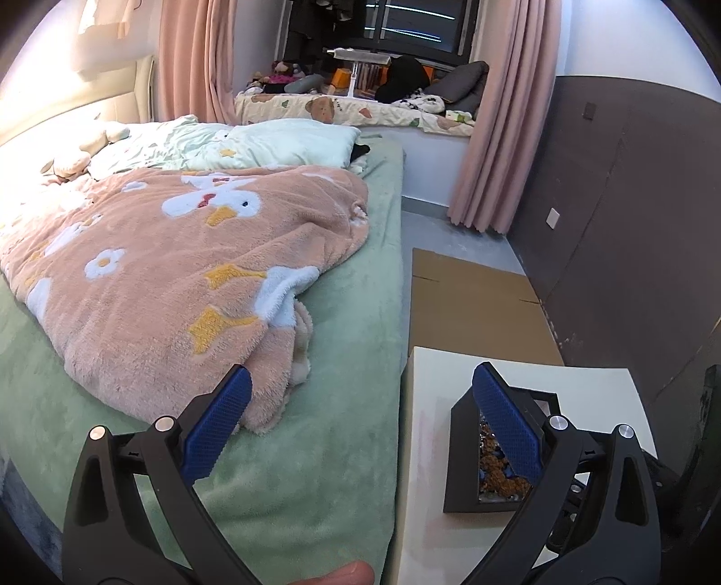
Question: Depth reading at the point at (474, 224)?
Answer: About 160.8 cm

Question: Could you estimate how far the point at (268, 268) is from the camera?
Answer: About 29.7 cm

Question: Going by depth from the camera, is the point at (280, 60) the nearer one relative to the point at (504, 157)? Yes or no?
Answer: No

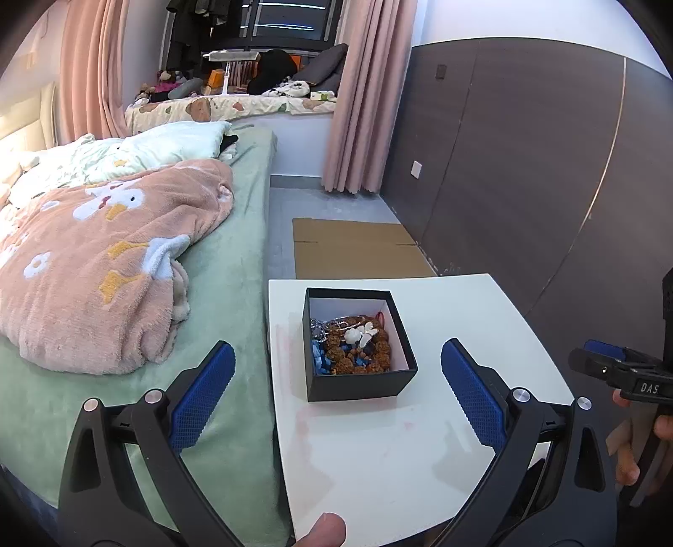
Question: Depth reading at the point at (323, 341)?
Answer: About 28.4 cm

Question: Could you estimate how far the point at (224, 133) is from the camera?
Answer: About 81.7 cm

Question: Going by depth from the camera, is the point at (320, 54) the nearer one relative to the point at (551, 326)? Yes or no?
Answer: No

